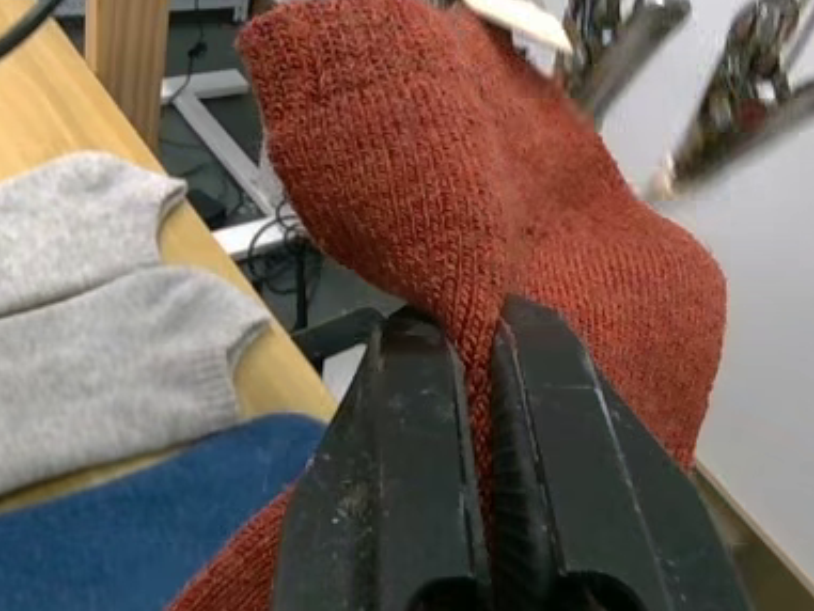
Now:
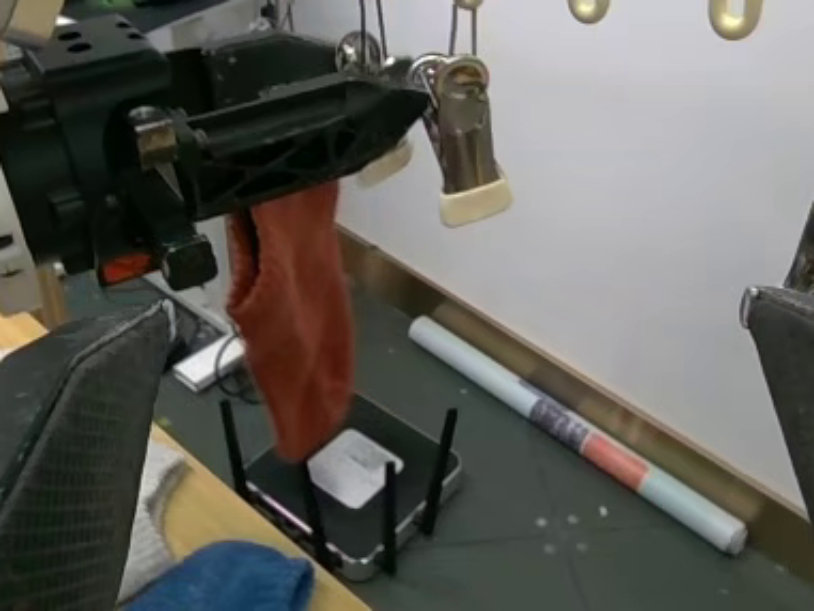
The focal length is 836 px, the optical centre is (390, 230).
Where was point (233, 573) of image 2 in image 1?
[302, 450]
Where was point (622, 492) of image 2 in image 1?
hidden
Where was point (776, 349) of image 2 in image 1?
on the gripper
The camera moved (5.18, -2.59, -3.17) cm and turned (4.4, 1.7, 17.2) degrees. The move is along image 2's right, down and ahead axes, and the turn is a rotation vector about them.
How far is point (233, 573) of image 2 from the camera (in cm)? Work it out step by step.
Match in image 1: (302, 450)
Lens distortion: small
Corrected for the turn = (302, 450) rotated by (-4.4, -1.7, -17.2) degrees = (355, 540)
Shift in x = 355 - 233 = 122 px
Pixels from centre = 355 - 390 = -35 px
Depth = (focal length * move right - pixels from centre * move ahead) / shift = (836 * 5.18 - (-35) * (-3.17)) / 122 = (4330.48 - 110.95) / 122 = 4219.53 / 122 = 34.6 cm
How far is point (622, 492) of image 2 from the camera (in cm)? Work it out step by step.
Match in image 1: hidden, so can't triangulate
Depth by eye: about 116.8 cm
